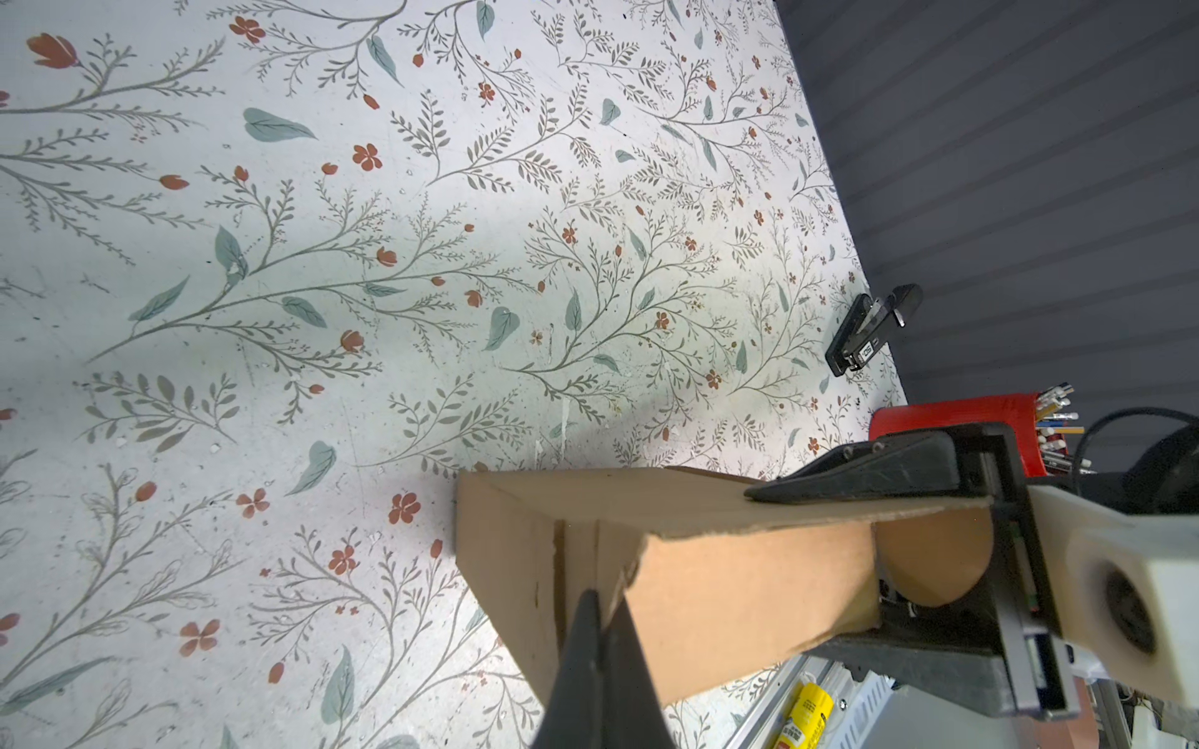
<question>The box — depth?
1: 28 millimeters
2: 131 millimeters
3: 46 millimeters
4: 78 millimeters</question>
<answer>2: 131 millimeters</answer>
<question>Estimate the camera's range to the black stapler.
1: 73 millimeters
2: 140 millimeters
3: 269 millimeters
4: 517 millimeters</question>
<answer>4: 517 millimeters</answer>
<question>What is the length of the black stapler at its widest or tallest, whichever is longer?
1: 41 millimeters
2: 147 millimeters
3: 77 millimeters</question>
<answer>2: 147 millimeters</answer>
<question>How far would I have to move to get from the black stapler at pixel column 876, row 318 to the box at pixel column 743, row 581 in a straight line?
1: 502 millimeters
2: 795 millimeters</question>
<answer>1: 502 millimeters</answer>
